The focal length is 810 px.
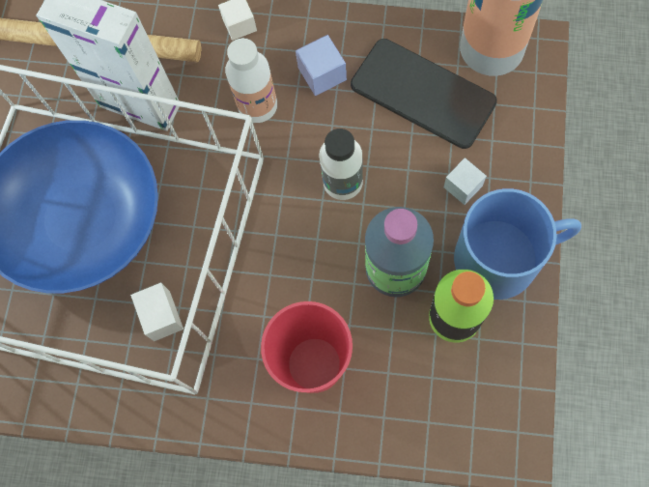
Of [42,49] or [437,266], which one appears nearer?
[437,266]

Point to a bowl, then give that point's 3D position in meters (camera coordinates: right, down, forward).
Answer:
[65, 206], at (-0.285, -0.041, 0.907)

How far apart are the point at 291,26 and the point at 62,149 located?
298 mm

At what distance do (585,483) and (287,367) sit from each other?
87.1 cm

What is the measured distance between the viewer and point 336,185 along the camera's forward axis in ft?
2.804

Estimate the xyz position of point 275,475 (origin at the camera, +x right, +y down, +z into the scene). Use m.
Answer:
(-0.089, 0.427, 1.495)

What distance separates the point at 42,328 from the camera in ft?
2.859

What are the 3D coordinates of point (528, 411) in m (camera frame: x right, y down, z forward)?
(0.208, 0.171, 0.817)

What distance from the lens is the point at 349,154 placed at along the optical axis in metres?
0.802

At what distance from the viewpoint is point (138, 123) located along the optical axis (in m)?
0.937

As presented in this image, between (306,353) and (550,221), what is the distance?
0.282 metres

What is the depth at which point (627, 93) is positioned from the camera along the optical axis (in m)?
1.686

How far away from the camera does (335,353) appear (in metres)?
0.842

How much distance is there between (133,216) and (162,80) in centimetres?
15.0

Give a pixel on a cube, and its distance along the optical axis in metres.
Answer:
[465,181], 0.863 metres

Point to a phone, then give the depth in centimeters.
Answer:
[424,93], 92.1 centimeters

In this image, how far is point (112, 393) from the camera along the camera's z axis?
2.777 ft

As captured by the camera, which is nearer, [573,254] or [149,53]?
[149,53]

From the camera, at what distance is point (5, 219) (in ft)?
2.920

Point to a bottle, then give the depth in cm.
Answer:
(341,164), 81.6 cm
